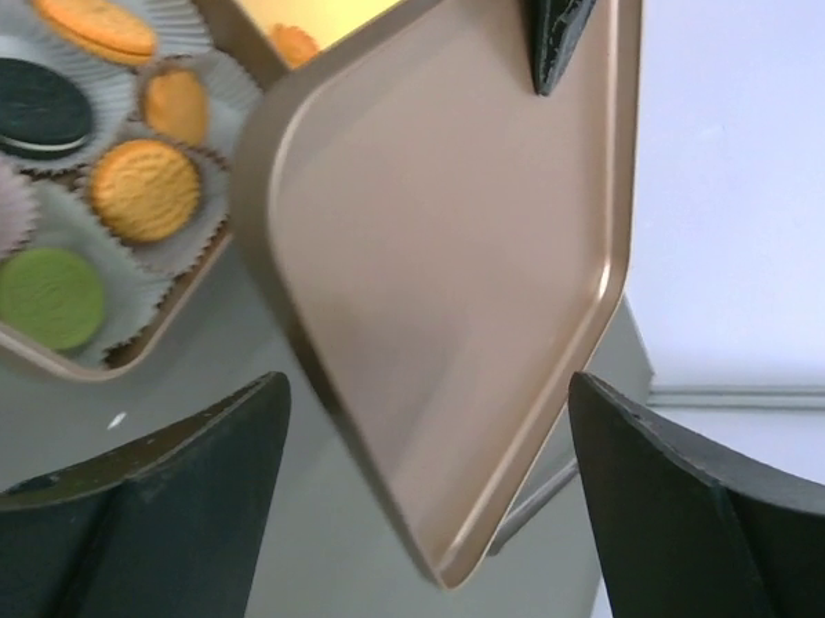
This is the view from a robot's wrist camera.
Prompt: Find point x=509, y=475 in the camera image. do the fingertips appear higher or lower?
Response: In the camera image, the fingertips appear higher than point x=509, y=475.

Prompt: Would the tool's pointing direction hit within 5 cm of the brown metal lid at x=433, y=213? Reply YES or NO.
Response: YES

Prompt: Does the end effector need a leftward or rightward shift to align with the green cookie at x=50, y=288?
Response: I'd say left.

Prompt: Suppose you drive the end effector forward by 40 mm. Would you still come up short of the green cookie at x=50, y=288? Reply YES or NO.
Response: YES

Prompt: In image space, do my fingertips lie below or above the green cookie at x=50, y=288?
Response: In the frame, the fingertips are below the green cookie at x=50, y=288.

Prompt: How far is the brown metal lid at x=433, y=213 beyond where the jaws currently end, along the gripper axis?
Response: 1.4 in forward.

